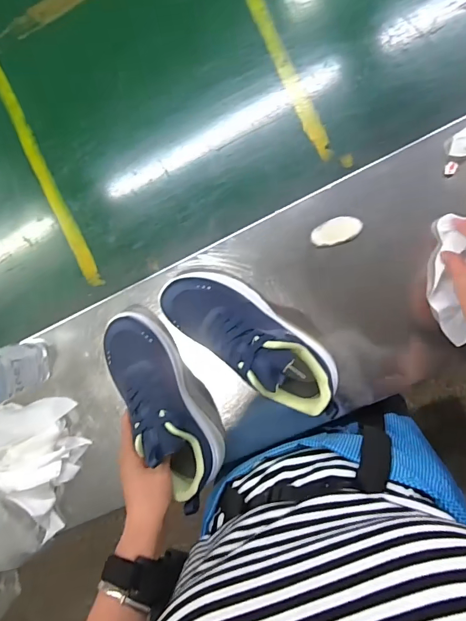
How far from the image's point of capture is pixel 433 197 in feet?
1.678

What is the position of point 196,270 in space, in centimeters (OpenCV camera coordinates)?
(-4.6, -5.1, 51.0)

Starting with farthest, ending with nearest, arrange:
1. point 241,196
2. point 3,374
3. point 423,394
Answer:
point 423,394 > point 241,196 > point 3,374

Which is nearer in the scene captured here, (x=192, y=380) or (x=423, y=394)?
(x=192, y=380)

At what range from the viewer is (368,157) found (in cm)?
52.6

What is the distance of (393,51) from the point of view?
0.513m

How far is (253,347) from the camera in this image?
17.14 inches

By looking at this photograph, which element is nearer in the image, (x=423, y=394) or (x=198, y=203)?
(x=198, y=203)

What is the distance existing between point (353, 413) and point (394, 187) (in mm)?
294

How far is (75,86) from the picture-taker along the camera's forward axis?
1.710ft

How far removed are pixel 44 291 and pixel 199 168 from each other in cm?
29.2

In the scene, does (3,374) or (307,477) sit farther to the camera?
(3,374)

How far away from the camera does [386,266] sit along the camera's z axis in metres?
0.536

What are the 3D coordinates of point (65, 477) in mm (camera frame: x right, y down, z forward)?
(-227, 226, 548)

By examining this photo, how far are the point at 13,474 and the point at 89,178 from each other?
409 millimetres

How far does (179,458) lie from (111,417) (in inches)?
4.51

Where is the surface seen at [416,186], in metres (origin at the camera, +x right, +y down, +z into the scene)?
(0.221, -0.151, 0.510)

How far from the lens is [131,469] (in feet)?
1.437

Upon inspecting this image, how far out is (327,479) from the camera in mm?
404

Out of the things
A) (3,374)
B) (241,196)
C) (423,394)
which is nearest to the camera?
(3,374)

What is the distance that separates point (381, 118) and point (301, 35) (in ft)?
0.473

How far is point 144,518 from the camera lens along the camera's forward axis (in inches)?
15.96

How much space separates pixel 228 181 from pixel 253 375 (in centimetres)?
25.7
